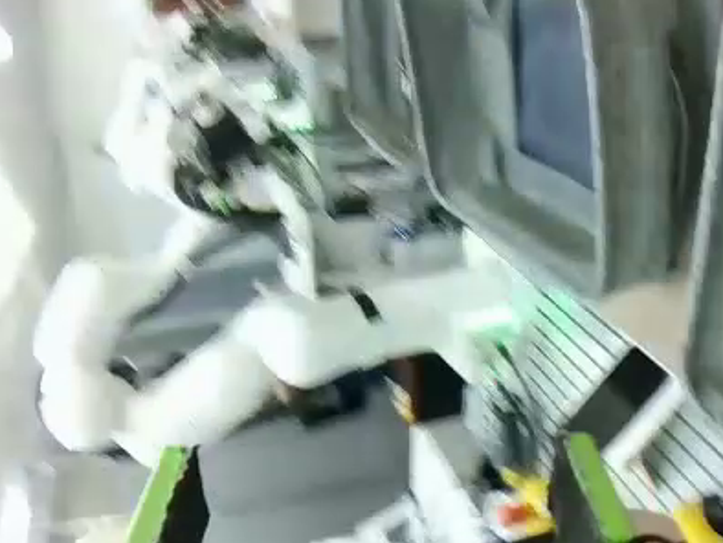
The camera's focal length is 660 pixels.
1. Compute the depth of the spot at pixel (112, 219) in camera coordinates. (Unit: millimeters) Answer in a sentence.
The range from the camera to the spot at pixel (112, 219) is 5379mm.
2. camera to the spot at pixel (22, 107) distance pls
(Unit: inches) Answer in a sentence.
The spot at pixel (22, 107) sits 171.6in from the camera.
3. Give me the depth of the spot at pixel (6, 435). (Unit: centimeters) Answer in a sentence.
The camera is separated from the spot at pixel (6, 435) by 324.1cm.
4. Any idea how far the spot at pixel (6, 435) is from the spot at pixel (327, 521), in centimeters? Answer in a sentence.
The real-world distance between the spot at pixel (6, 435) and the spot at pixel (327, 521) is approximately 189.1cm.
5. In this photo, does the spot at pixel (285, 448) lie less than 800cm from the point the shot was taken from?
Yes
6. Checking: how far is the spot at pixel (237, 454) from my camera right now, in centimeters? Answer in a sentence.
The range from the camera to the spot at pixel (237, 454) is 400.6cm.
